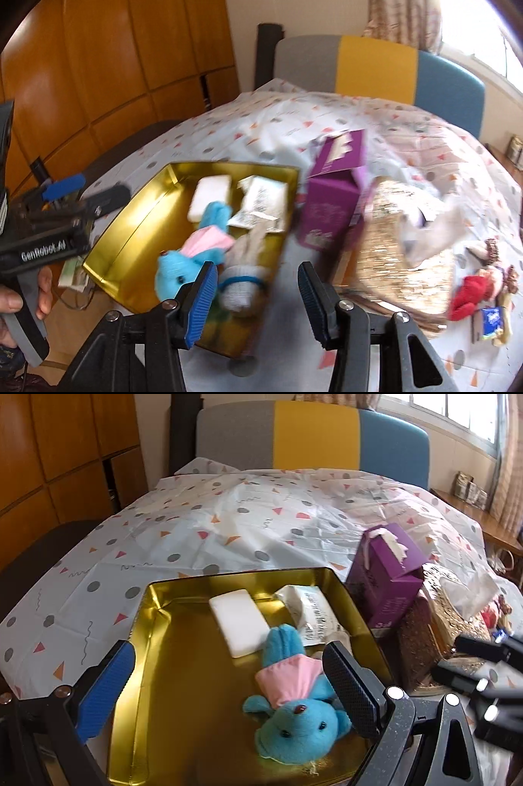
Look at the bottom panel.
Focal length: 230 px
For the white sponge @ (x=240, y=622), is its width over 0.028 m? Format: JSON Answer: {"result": true}
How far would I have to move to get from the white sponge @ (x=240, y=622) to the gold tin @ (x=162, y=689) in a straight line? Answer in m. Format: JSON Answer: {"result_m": 0.130}
